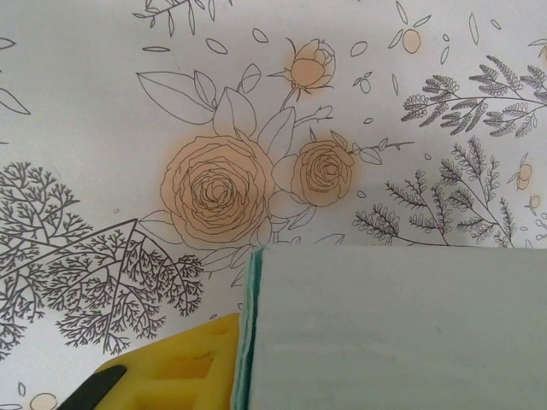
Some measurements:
Which of the spot at pixel <431, 103> or the box panel near <402, 333> is the shorter distance from the camera? Answer in a sentence.
That's the box panel near <402, 333>.
Is it the case that the spot at pixel <186, 215> lies farther from the camera than the spot at pixel <397, 127>? (yes/no)
no
Pick the farther one: the spot at pixel <270, 214> or the spot at pixel <58, 82>. Answer in a sentence.
My answer is the spot at pixel <270, 214>.
Checking: how far is the spot at pixel <186, 215> from the box panel near <402, 333> in centimetres? Tell me briefly.
Straight line: 7.7 centimetres.
camera to the spot at pixel <81, 74> longer than camera to the spot at pixel <333, 151>? (yes/no)
no
How far is the spot at pixel <431, 103> away from the spot at pixel <81, 74> in centimetres? Tell me briefly.
About 13.3 centimetres, straight-line.
Based on this photo, what's the distance between the spot at pixel <333, 151> and the spot at pixel <58, 82> in centimetres? Tell me briefly.
Roughly 9.4 centimetres in a straight line.
